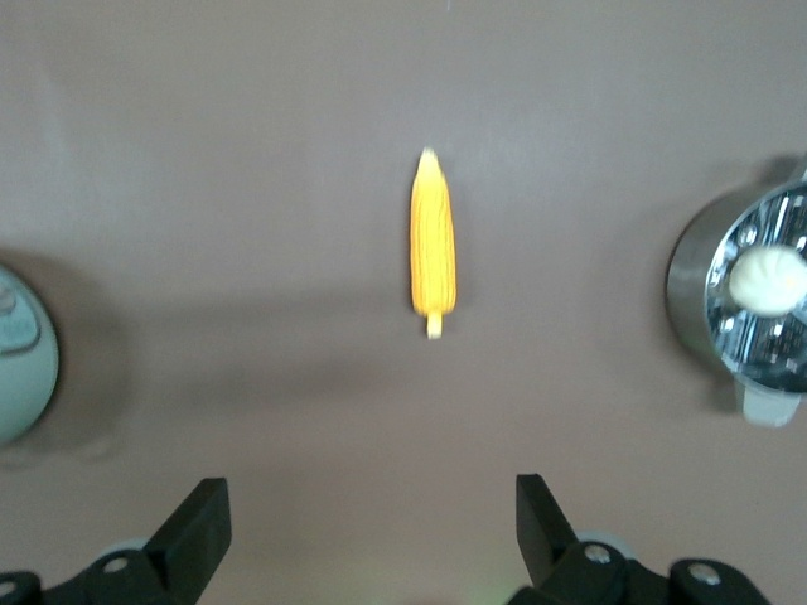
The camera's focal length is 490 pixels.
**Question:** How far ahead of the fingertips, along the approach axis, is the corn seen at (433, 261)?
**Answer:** ~38 cm

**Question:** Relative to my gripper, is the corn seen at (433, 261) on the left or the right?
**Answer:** right

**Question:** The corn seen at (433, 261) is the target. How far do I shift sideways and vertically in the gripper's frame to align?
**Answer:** right by 4 cm, then up by 6 cm

